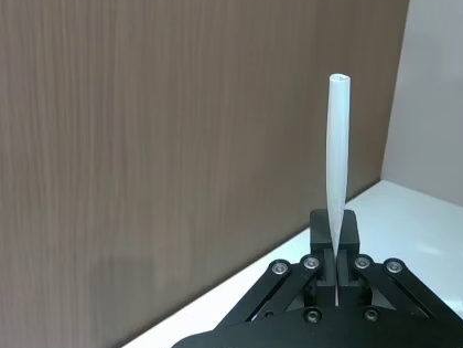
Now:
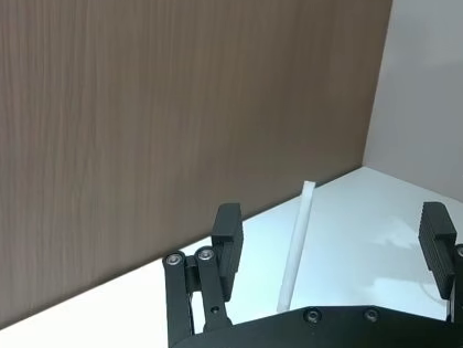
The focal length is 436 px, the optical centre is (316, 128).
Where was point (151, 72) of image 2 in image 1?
[180, 113]
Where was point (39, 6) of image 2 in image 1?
[66, 59]
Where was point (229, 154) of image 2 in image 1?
[256, 185]
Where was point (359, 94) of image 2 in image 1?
[378, 108]
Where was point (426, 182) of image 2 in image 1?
[448, 195]
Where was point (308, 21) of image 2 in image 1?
[329, 41]
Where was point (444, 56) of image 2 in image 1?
out of view
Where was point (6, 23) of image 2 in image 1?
[33, 82]
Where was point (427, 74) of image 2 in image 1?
[446, 85]
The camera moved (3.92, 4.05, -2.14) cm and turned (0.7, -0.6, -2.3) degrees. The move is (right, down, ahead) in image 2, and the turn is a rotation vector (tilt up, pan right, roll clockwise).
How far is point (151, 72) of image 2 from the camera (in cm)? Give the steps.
Match in image 1: (180, 113)
Lens distortion: small
Corrected for the turn = (180, 113) rotated by (-0.7, 0.6, 2.3) degrees = (186, 113)
Parallax in y = 113 - 72 = 41 px
Pixels from centre = 113 - 128 = -15 px
Depth = (focal length · move down - pixels from centre · move ahead) / parallax = (436 · 4.05 - (-15) · (-2.14)) / 41 = (1765.8 - 32.1) / 41 = 1733.7 / 41 = 42.3 cm
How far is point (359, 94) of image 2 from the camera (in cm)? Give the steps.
Match in image 1: (378, 108)
Lens distortion: small
Corrected for the turn = (378, 108) rotated by (-0.7, 0.6, 2.3) degrees = (383, 116)
Parallax in x = 383 - 359 = 24 px
Pixels from centre = 383 - 316 = 67 px
Depth = (focal length · move right - pixels from centre · move ahead) / parallax = (436 · 3.92 - 67 · (-2.14)) / 24 = (1709.12 - (-143.38)) / 24 = 1852.5 / 24 = 77.2 cm
